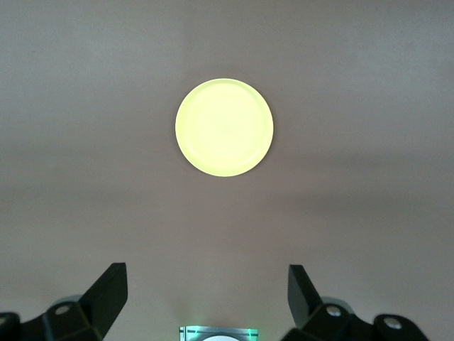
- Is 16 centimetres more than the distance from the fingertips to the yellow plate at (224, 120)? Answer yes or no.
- No
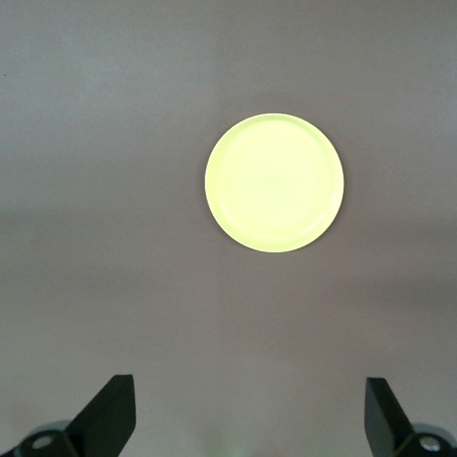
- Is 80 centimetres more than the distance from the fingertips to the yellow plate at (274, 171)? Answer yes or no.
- Yes
